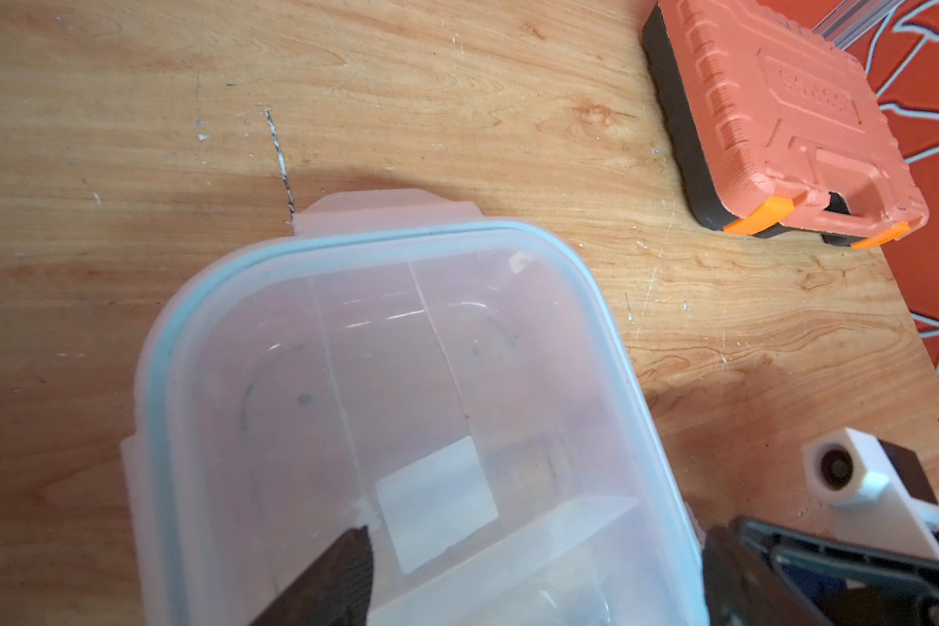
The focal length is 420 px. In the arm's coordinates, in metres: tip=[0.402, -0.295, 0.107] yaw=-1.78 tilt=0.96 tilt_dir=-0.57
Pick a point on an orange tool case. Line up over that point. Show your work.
Orange tool case: at (786, 153)
Going straight down, the gripper lands at: (426, 529)
Gap right in the image ≈ 0.219 m
Gap up in the image ≈ 0.222 m
Image right, in the arm's axes = (cos(yaw), sin(yaw)) = (cos(-1.78), sin(-1.78)) = (-0.208, -0.978)
Image up, in the arm's axes = (-sin(yaw), cos(yaw)) = (0.978, -0.208)
Move = gap right × image right + gap up × image up = 0.219 × (-0.208, -0.978) + 0.222 × (0.978, -0.208) = (0.172, -0.260) m
Target = tip + move = (0.402, -0.295) + (0.172, -0.260) = (0.574, -0.555) m
Distance to move = √(0.172² + (-0.260)²) = 0.312 m
Already lined up (within 0.02 m)? 0.312 ≥ 0.02, so no
